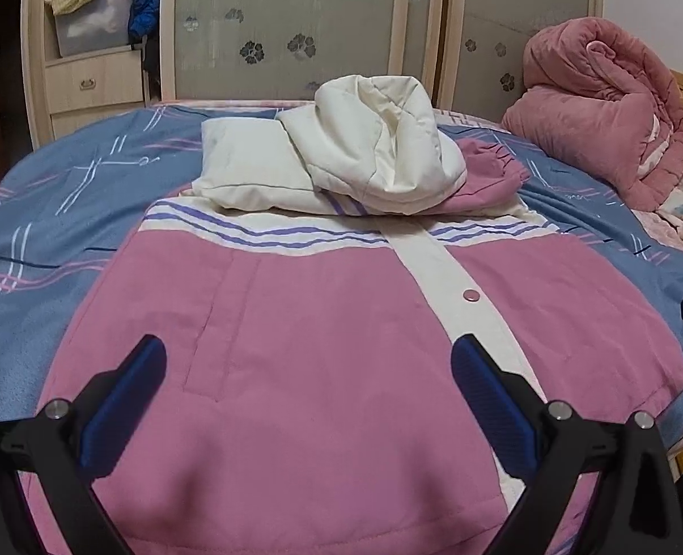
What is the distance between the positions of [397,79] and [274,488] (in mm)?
481

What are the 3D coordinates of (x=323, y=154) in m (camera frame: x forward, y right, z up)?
(0.358, -0.018, 0.132)

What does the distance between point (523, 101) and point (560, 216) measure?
2.418ft

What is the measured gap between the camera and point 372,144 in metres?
0.359

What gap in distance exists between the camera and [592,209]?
1.845 feet

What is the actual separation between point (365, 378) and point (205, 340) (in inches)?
3.96

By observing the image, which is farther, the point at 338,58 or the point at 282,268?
the point at 338,58

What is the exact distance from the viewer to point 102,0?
2.281 feet

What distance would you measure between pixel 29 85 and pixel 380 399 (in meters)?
1.448

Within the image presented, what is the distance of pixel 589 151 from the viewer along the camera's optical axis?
70.7cm

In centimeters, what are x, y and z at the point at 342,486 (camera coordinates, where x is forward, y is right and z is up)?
(15.4, 0.3, -10.6)

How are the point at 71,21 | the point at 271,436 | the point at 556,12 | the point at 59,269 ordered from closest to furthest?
1. the point at 271,436
2. the point at 59,269
3. the point at 71,21
4. the point at 556,12

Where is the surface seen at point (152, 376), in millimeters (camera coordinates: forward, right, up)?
(96, -58, -33)

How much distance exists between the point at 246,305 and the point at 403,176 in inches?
8.00

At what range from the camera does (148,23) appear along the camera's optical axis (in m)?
0.772

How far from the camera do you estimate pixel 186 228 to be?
11.50 inches

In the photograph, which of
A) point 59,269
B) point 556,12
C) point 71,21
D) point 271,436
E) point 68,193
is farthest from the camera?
point 556,12

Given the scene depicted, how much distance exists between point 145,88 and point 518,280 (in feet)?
4.103

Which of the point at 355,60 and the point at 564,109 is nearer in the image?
the point at 564,109

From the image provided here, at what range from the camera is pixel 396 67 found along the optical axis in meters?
1.039

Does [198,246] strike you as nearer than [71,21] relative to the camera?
Yes

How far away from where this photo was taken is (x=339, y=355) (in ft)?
0.703

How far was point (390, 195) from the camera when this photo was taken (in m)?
0.330
